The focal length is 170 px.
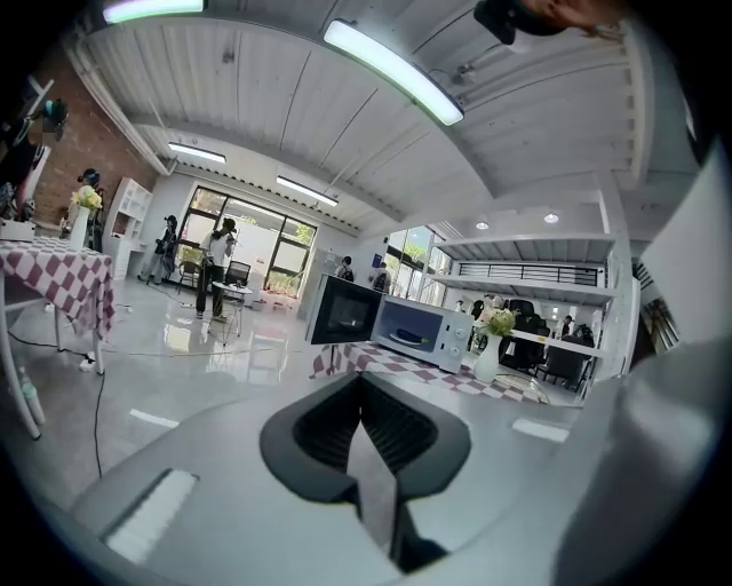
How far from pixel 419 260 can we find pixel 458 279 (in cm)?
313.3

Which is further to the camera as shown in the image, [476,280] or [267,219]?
[267,219]

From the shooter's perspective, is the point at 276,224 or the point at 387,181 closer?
the point at 387,181

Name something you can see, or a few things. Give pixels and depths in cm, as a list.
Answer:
- microwave [424, 330]: 74.8 cm

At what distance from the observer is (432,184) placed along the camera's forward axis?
7.614ft

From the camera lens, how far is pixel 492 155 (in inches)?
54.50

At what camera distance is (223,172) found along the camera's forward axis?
2887 mm

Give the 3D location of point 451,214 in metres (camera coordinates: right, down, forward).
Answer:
(1.507, -1.263, 2.556)

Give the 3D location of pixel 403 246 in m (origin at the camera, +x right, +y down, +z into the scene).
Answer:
(1.175, -1.214, 4.656)

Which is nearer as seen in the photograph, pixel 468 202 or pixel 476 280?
pixel 476 280

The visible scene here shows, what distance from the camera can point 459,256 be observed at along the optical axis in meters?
2.196

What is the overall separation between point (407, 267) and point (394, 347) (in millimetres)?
4214

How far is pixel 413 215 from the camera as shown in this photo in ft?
10.620

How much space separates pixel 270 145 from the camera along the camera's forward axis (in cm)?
207.7

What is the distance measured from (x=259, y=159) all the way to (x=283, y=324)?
3182 millimetres

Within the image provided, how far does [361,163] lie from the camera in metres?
2.268

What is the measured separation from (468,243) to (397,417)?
210.4 centimetres

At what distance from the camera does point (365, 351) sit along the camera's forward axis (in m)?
0.670
